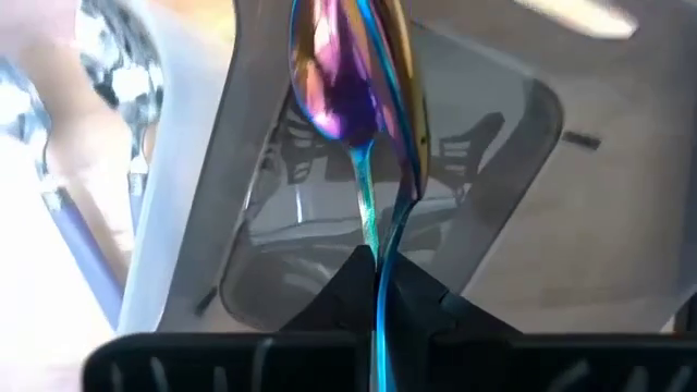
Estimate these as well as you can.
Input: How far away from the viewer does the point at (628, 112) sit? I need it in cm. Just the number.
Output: 15.5
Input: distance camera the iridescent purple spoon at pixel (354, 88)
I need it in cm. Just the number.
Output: 11.3
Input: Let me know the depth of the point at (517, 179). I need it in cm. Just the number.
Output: 16.9
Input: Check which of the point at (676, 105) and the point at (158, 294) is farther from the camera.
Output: point at (158, 294)
